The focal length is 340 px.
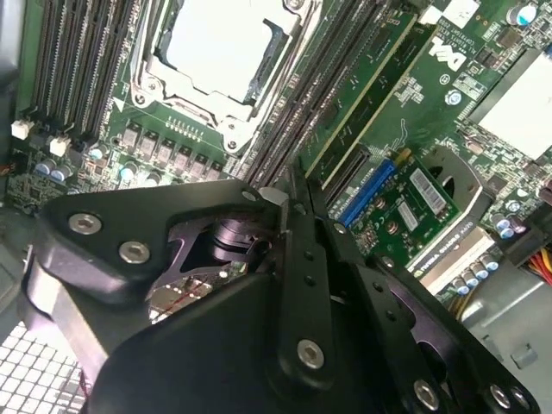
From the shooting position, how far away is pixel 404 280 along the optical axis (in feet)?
0.382

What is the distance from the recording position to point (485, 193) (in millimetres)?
140

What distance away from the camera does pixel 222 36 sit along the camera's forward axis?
0.536 ft

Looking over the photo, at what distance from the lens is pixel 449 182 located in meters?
0.157

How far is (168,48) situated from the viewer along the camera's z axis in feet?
0.550

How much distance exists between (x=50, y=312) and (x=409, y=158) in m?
0.174

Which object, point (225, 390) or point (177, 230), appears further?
point (177, 230)

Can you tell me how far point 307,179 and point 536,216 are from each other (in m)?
0.163

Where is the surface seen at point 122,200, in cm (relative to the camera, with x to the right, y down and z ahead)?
(-3.8, -0.1, 8.5)

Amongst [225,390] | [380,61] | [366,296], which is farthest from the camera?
[380,61]

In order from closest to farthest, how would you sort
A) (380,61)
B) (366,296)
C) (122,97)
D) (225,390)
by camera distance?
1. (225,390)
2. (366,296)
3. (380,61)
4. (122,97)

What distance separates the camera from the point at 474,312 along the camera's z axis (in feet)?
0.822

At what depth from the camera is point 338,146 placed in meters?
0.178

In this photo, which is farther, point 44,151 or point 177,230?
point 44,151

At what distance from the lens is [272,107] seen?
187mm

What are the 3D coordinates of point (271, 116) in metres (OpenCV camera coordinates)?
(-0.002, -0.049, 0.191)

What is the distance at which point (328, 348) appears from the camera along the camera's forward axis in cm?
6.8

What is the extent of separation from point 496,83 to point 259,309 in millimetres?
180

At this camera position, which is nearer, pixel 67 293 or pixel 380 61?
pixel 67 293

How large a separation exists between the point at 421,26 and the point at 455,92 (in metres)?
0.049

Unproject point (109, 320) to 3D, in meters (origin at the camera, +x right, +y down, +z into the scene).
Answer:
(-0.033, 0.023, 0.067)

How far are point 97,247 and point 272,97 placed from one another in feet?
0.448

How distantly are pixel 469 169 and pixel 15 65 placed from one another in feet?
0.763
